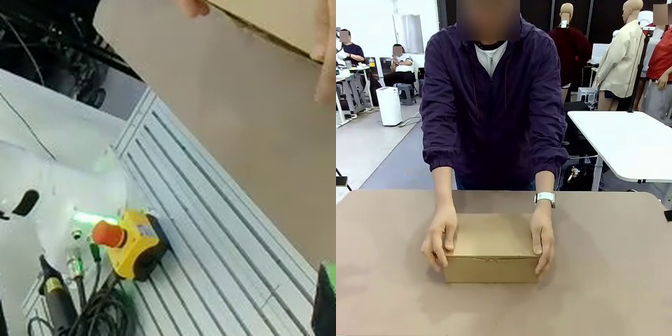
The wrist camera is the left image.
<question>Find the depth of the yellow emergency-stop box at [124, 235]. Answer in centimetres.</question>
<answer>I'd estimate 87.3 centimetres.</answer>
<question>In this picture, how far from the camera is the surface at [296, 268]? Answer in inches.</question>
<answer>Roughly 26.5 inches.</answer>
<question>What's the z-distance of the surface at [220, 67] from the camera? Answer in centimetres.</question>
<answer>Estimated at 66.8 centimetres.</answer>
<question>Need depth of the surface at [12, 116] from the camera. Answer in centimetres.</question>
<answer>The surface at [12, 116] sits about 202.8 centimetres away.</answer>
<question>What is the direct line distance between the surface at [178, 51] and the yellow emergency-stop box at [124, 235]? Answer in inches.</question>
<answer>I get 11.3 inches.</answer>
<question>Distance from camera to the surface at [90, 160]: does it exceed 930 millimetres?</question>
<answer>yes</answer>
